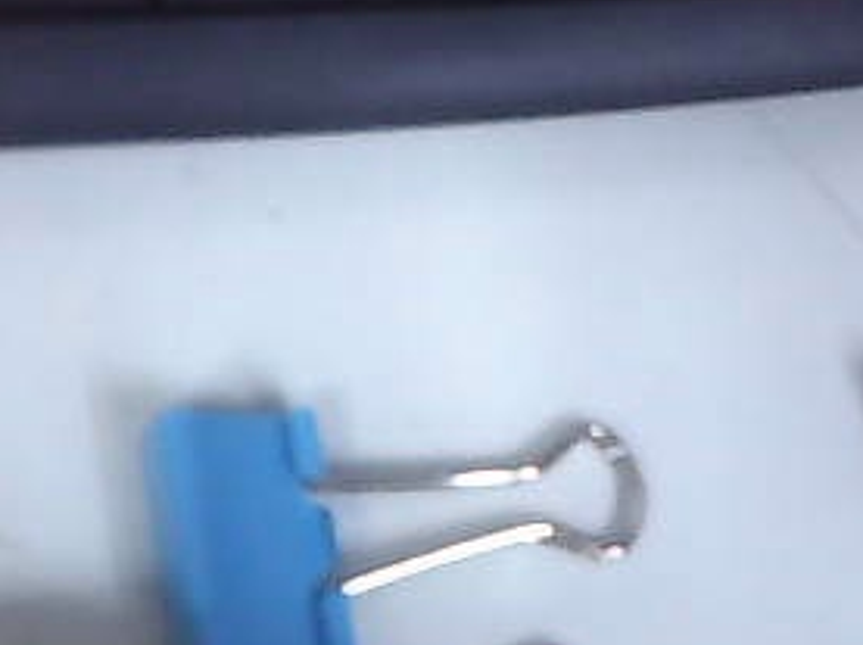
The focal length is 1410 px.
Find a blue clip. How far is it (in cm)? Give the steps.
Position in the image: (263, 593)
Edges: (163, 548), (627, 548)
Apparent size = 627 − 163 = 464 px
True size ≈ 4.6 cm
Depth = focal length × true size / apparent size = 1410 × 4.6 / 464 = 14.0 cm
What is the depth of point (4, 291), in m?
0.136
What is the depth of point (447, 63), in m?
0.139
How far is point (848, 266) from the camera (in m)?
0.163
